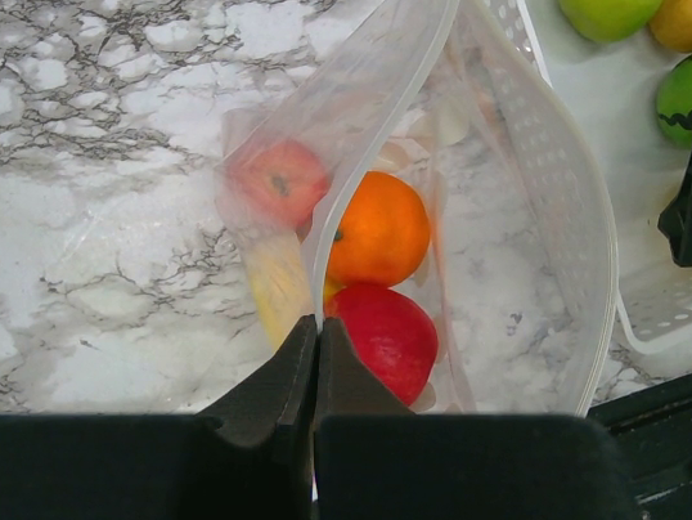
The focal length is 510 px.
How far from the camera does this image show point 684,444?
437 millimetres

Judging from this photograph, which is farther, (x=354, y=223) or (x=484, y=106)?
(x=484, y=106)

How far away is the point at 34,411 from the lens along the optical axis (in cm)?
36.0

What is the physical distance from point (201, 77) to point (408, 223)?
195mm

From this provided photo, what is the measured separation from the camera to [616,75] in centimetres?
41.1

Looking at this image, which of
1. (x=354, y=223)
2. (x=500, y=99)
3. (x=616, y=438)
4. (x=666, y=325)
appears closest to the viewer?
(x=354, y=223)

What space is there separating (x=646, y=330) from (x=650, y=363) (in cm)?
10.1

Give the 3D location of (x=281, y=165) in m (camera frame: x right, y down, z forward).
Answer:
(-0.045, -0.065, 0.345)

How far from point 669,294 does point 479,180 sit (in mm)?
174

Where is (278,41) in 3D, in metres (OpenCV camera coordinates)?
(-0.051, -0.163, 0.376)

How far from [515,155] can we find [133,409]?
0.354 meters

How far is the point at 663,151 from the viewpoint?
420mm

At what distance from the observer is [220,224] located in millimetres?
375

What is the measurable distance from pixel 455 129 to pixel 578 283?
151mm

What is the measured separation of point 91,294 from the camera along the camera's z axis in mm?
363

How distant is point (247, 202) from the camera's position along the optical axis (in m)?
0.370

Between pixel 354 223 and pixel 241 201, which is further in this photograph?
pixel 241 201

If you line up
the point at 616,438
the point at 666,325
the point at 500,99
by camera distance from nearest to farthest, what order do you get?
the point at 666,325
the point at 500,99
the point at 616,438

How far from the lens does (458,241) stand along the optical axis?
401mm

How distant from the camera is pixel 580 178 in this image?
1.054 ft

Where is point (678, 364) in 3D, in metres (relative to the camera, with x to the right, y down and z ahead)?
(0.289, 0.091, 0.433)

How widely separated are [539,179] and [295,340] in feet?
1.027

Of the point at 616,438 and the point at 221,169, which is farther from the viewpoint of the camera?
the point at 616,438
